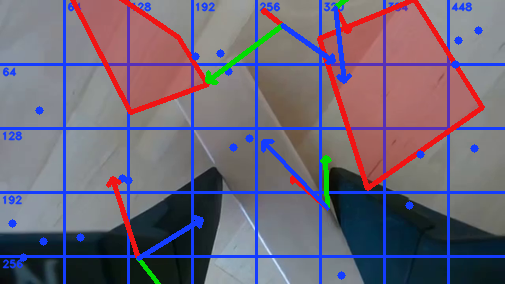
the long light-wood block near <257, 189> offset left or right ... left 0.9cm
